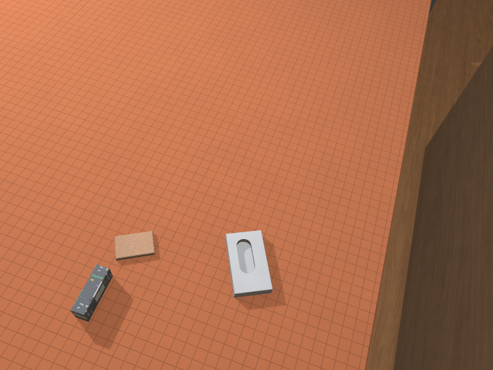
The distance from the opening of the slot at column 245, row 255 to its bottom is 8 millimeters.
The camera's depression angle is 55°.
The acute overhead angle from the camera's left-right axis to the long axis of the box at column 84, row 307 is 72°.
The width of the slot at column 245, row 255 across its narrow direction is 21 millimeters.
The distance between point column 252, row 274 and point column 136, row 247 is 162 millimeters.
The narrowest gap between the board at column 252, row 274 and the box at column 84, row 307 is 155 millimeters.
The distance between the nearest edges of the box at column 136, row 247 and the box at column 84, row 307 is 21 millimeters.
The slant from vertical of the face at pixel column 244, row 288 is 90°.
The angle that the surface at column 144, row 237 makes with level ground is 0°.
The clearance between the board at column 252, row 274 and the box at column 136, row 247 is 99 millimeters.
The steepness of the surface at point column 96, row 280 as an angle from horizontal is 0°.
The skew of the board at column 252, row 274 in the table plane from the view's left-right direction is 81°.
